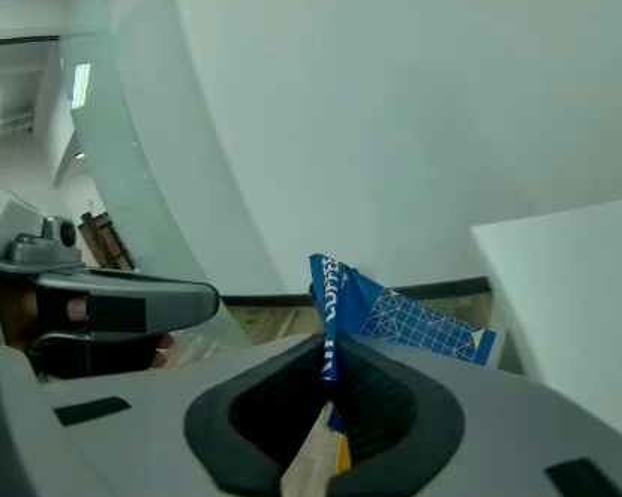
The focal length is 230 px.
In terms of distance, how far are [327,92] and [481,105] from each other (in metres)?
0.600

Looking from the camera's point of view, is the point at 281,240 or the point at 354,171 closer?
the point at 354,171

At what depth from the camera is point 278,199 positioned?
110.4 cm

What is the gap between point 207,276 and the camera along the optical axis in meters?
1.646

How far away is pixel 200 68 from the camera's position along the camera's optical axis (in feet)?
2.874

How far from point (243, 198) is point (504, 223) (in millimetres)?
1159

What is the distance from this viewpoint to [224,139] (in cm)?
104.0

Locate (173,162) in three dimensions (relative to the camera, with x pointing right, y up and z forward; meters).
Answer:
(-0.866, 0.511, 1.242)

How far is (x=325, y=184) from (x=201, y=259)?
3.643 ft

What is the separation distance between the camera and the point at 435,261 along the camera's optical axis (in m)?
0.978

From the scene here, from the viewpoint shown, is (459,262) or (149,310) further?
(459,262)

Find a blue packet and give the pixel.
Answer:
[406, 319]

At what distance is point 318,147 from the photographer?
2.959 feet

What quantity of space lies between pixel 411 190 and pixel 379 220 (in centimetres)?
19.5

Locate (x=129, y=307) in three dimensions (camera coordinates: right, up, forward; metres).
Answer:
(-0.095, -0.033, 0.103)

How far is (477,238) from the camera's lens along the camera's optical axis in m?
0.207

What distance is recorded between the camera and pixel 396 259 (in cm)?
104.5

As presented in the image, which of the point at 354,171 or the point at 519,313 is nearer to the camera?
the point at 519,313
